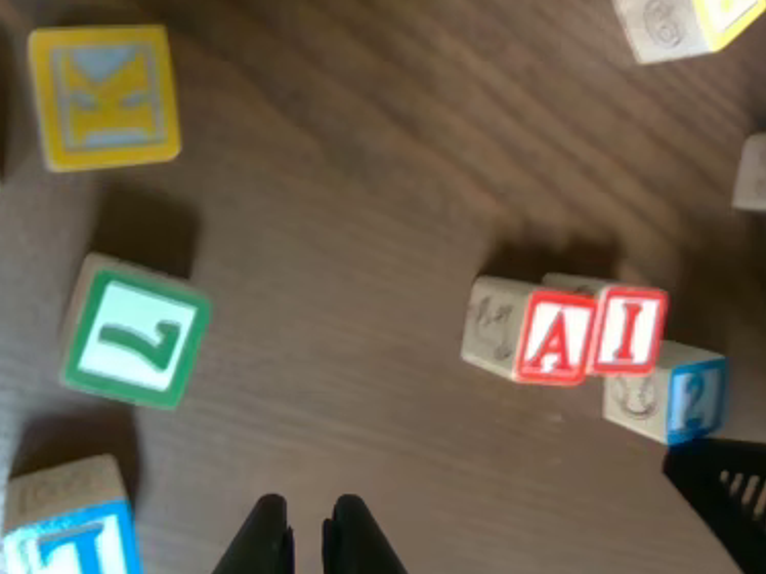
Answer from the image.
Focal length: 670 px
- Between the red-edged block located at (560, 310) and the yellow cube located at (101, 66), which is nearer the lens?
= yellow cube
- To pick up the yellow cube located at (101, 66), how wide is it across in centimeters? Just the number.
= 3.0
